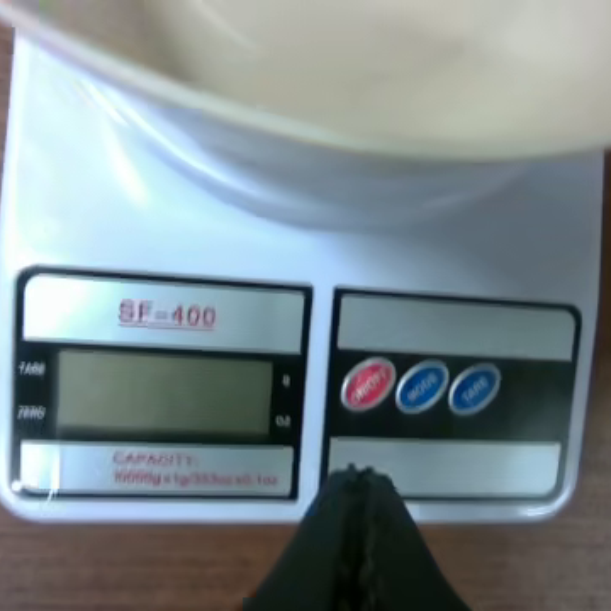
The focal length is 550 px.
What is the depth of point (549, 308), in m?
0.149
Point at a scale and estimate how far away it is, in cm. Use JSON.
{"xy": [51, 204], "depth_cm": 12.8}
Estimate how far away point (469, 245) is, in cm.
14.4
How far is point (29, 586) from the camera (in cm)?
14.6
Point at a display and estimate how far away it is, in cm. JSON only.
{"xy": [170, 391], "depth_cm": 13.4}
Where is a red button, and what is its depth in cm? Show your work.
Location: (369, 389)
Edge pixels: (345, 406), (389, 362)
Apparent size = sqrt((389 - 345)^2 + (406 - 362)^2) = 62 px
Physical size ≈ 1.6 cm
Depth = focal length * physical size / apparent size = 550 * 1.6 / 62 = 14.2 cm
